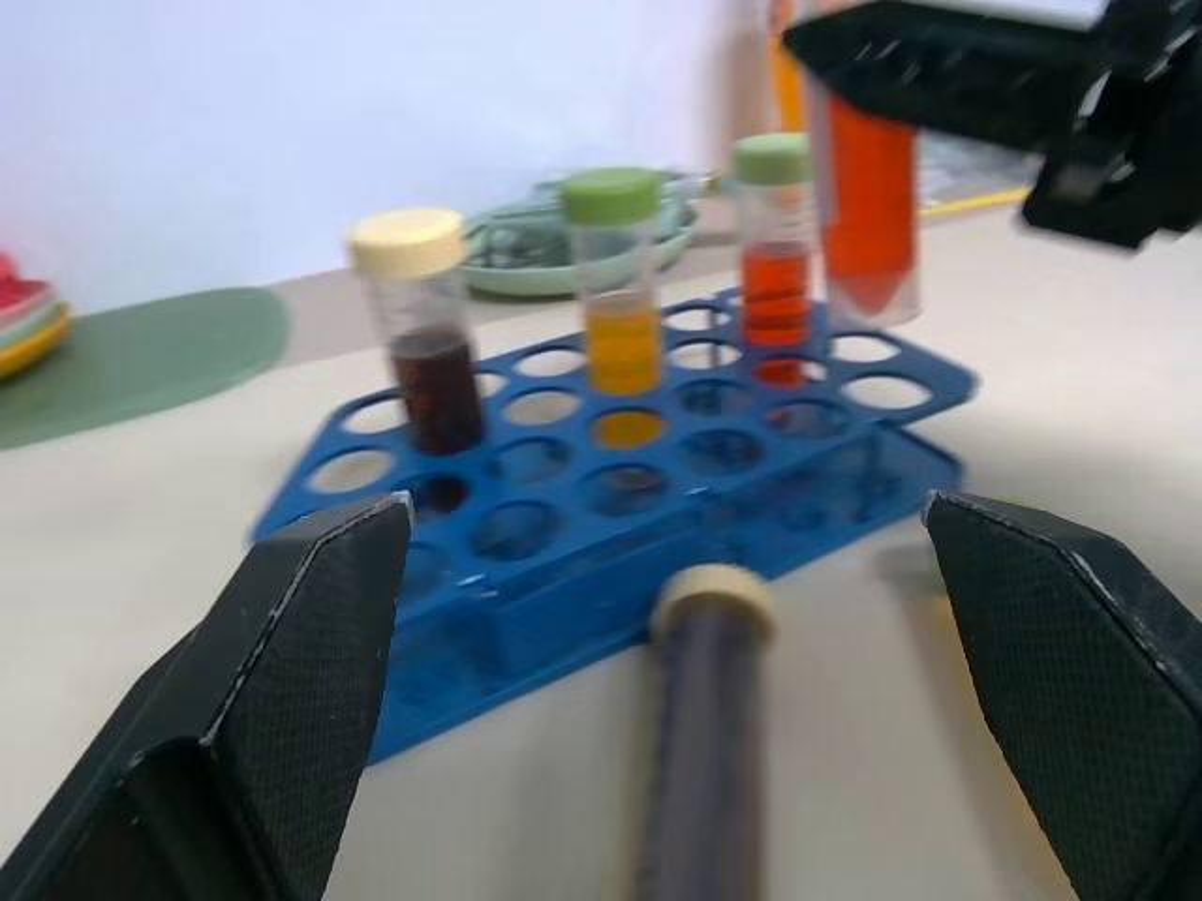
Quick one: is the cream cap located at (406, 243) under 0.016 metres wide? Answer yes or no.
No
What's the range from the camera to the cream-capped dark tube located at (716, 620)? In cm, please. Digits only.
20.2
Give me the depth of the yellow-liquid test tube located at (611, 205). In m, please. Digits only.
0.238
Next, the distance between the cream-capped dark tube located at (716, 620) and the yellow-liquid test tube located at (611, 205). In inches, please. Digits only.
5.2
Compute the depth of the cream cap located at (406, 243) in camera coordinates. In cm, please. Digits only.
21.3
